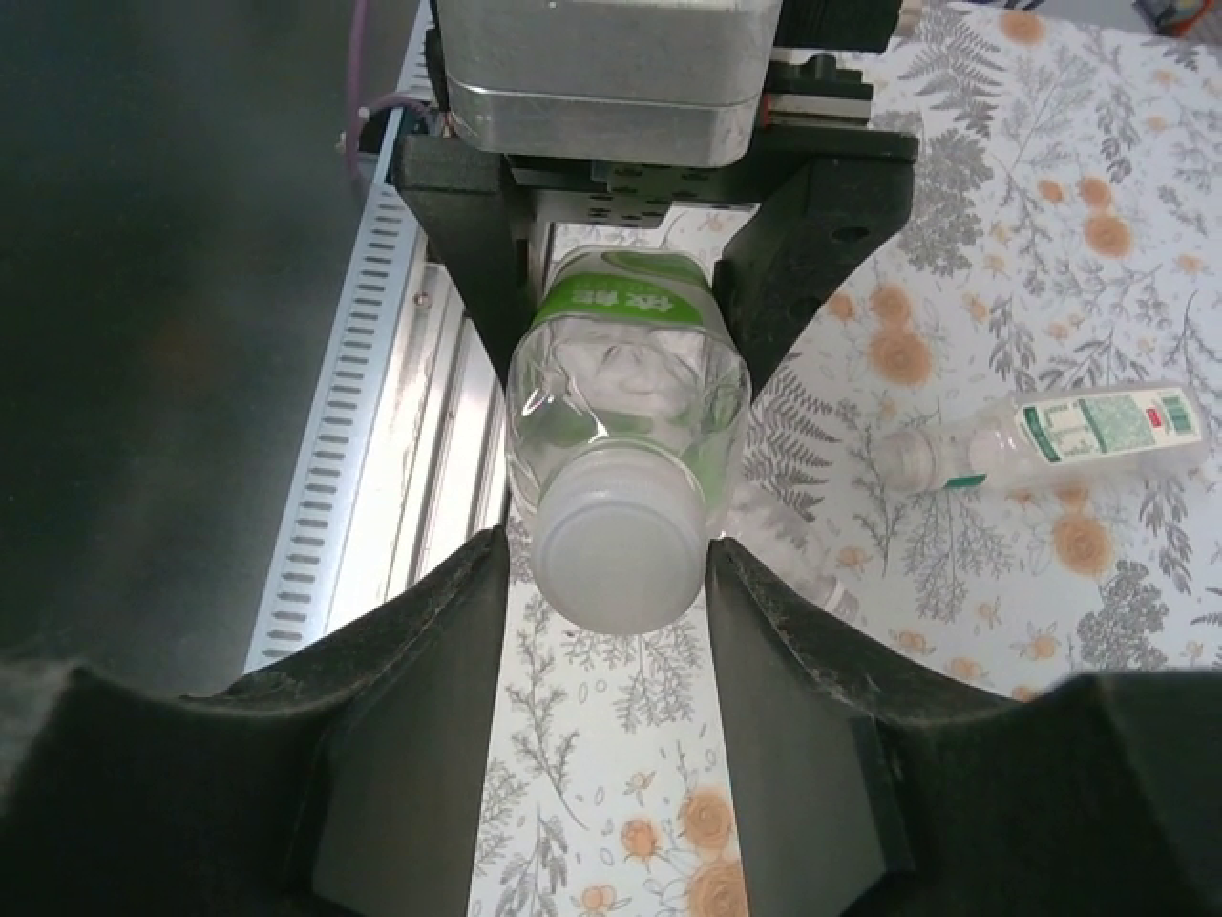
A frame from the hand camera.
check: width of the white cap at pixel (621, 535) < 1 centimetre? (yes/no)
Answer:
No
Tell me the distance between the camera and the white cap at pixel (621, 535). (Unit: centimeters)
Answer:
13.1 centimetres
